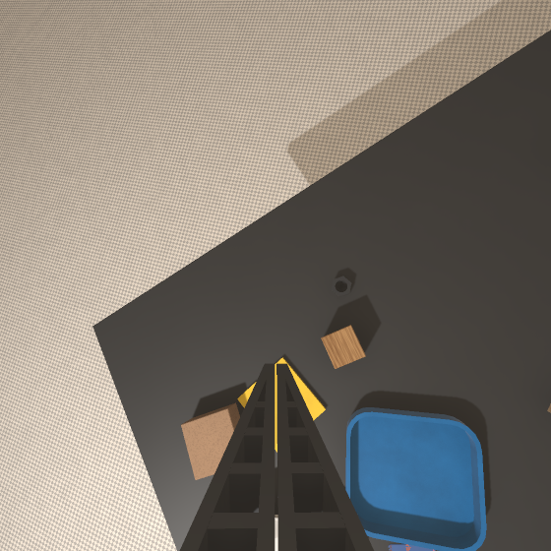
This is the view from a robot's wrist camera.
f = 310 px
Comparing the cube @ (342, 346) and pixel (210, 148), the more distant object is pixel (210, 148).
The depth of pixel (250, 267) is 48.4cm.
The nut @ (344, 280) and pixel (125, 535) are 163.5cm apart.
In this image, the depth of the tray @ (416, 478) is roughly 38.5cm.
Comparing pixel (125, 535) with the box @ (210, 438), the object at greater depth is pixel (125, 535).
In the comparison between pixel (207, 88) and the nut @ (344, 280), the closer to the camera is the nut @ (344, 280).
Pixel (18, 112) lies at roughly 193.2cm from the camera.
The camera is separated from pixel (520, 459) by 36.7cm.
